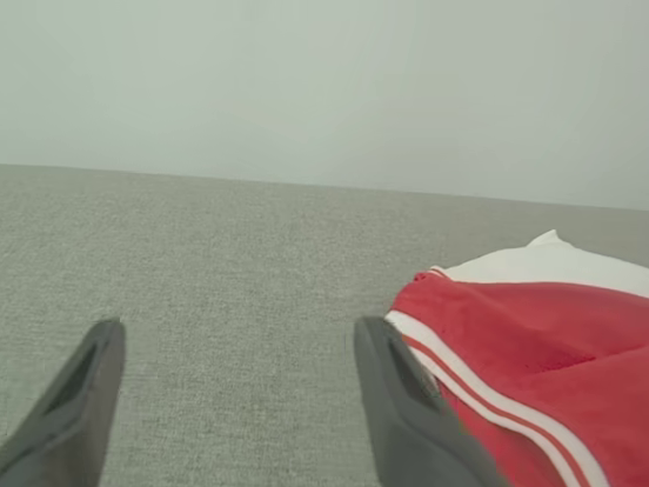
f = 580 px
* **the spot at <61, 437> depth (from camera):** 3 in
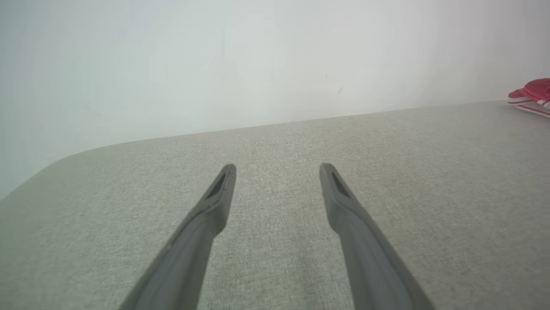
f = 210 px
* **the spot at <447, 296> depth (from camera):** 5 in
